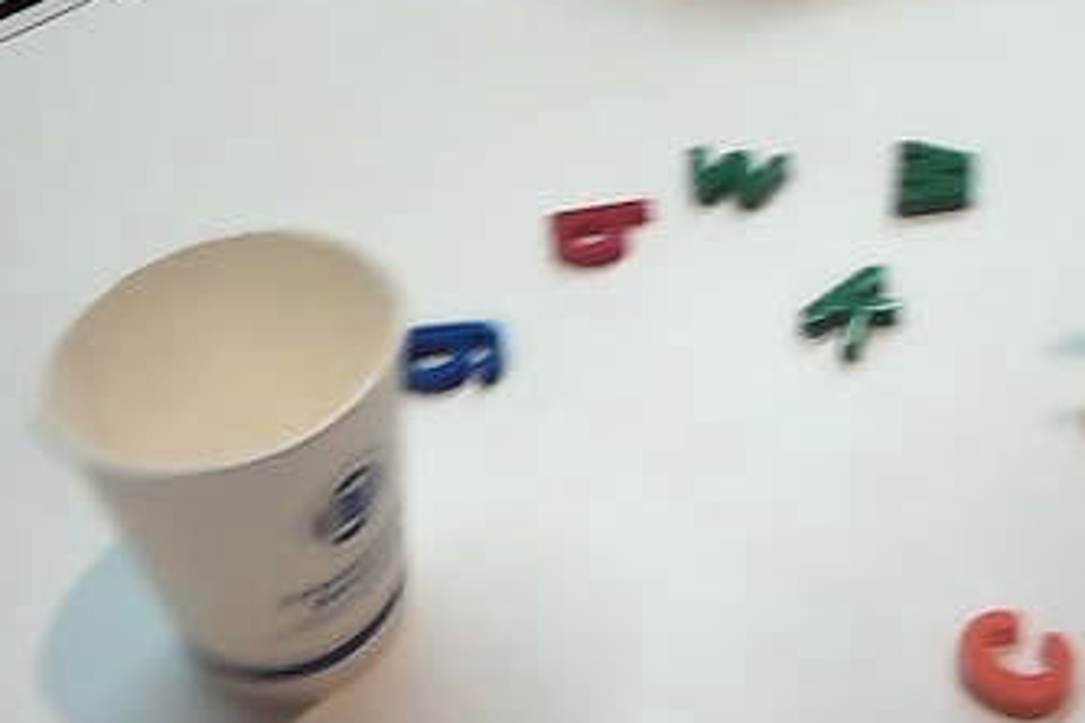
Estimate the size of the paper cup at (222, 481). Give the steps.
Physical size ≈ 9.5 cm
Edges: (219, 243), (225, 679)
Apparent size = √((225 - 219)² + (679 - 243)²) = 436 px
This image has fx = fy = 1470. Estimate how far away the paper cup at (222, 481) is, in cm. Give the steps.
Depth = focal length × physical size / apparent size = 1470 × 9.5 / 436 = 32.0 cm
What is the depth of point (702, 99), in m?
0.502
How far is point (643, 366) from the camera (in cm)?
40.2
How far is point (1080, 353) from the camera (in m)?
0.387
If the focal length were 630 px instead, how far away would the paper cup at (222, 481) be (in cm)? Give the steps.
Depth = focal length × physical size / apparent size = 630 × 9.5 / 436 = 13.7 cm
